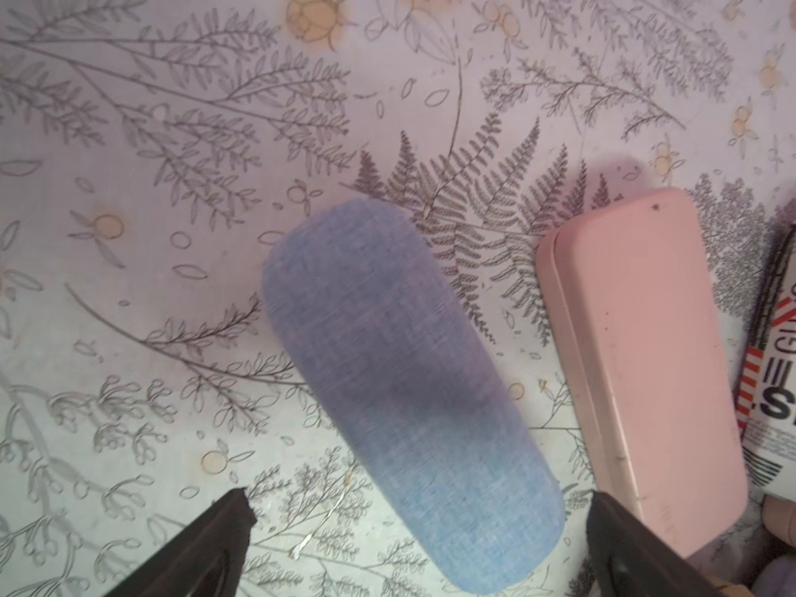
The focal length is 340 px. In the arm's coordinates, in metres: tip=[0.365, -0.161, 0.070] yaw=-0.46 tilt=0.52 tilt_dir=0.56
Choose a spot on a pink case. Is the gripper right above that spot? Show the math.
Pink case: at (621, 267)
Where the gripper would land: (407, 458)
Gap right in the image ≈ 0.092 m
Gap up in the image ≈ 0.066 m
Image right, in the arm's axes = (cos(yaw), sin(yaw)) = (cos(-0.46), sin(-0.46)) = (0.896, -0.444)
Image up, in the arm's axes = (-sin(yaw), cos(yaw)) = (0.444, 0.896)
Move = gap right * image right + gap up * image up = 0.092 * (0.896, -0.444) + 0.066 * (0.444, 0.896) = (0.112, 0.018) m
Target = tip + move = (0.365, -0.161) + (0.112, 0.018) = (0.477, -0.143) m
Distance to move = sqrt(0.112^2 + 0.018^2) = 0.113 m
Lined up (within 0.02 m)? 0.113 >= 0.02, so no
